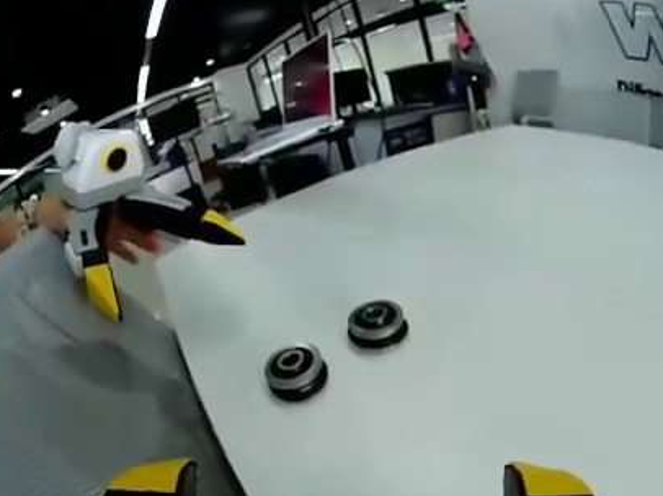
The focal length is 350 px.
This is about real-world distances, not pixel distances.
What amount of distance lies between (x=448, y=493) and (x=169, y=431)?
0.195 m

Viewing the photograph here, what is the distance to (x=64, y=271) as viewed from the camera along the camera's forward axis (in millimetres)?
251

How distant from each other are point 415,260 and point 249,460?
24.7 cm

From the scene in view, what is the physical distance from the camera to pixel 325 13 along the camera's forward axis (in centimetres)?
376.1

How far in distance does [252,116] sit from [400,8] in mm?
3039

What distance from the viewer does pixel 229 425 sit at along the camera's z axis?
205 millimetres

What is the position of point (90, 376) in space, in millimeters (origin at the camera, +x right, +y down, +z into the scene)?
(-173, 82, 189)

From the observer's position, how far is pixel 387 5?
3178mm

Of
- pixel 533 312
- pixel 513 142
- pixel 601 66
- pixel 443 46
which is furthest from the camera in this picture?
pixel 443 46

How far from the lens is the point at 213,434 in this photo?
211mm

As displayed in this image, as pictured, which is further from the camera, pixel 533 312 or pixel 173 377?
pixel 173 377

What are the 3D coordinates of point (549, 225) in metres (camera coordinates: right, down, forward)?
(0.251, -0.034, 0.345)

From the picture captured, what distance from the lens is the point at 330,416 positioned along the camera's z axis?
0.194 meters

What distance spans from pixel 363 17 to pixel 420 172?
3932 mm

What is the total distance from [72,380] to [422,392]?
0.751 feet

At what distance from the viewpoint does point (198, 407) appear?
0.246m

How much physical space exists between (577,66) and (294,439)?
243.1 centimetres

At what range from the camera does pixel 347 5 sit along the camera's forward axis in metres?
3.528

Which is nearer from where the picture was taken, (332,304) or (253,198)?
(332,304)

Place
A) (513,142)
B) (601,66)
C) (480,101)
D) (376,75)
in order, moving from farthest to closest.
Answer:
1. (376,75)
2. (480,101)
3. (601,66)
4. (513,142)

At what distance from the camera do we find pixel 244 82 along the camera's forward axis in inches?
199.85

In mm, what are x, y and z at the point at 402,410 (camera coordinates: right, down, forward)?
(42, 96, 185)

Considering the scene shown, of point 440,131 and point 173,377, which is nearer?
point 173,377
